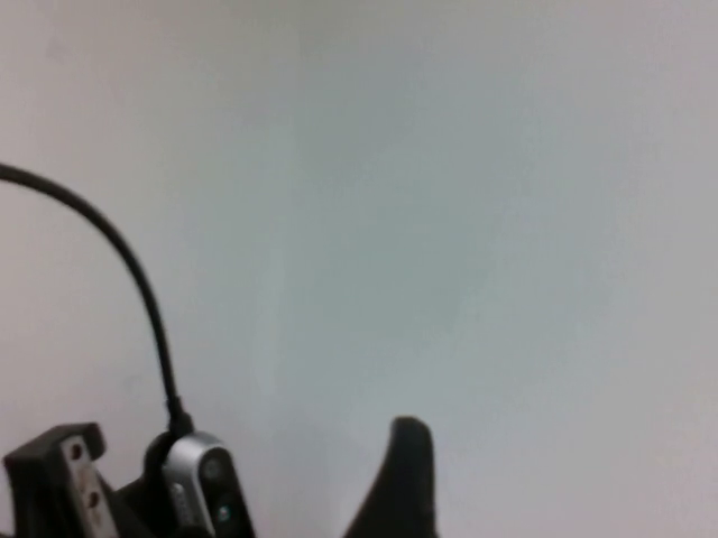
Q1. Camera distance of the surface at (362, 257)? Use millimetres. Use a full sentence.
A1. The surface at (362, 257) lies at roughly 565 millimetres from the camera.

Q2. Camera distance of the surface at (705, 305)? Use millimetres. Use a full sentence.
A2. The surface at (705, 305) lies at roughly 452 millimetres from the camera.

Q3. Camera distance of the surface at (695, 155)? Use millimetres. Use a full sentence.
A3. The surface at (695, 155) lies at roughly 454 millimetres from the camera.

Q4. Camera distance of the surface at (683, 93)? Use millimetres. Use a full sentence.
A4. The surface at (683, 93) lies at roughly 455 millimetres from the camera.

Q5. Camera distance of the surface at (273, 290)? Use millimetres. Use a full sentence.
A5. The surface at (273, 290) lies at roughly 642 millimetres from the camera.

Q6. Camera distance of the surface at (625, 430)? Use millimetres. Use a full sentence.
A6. The surface at (625, 430) lies at roughly 487 millimetres from the camera.

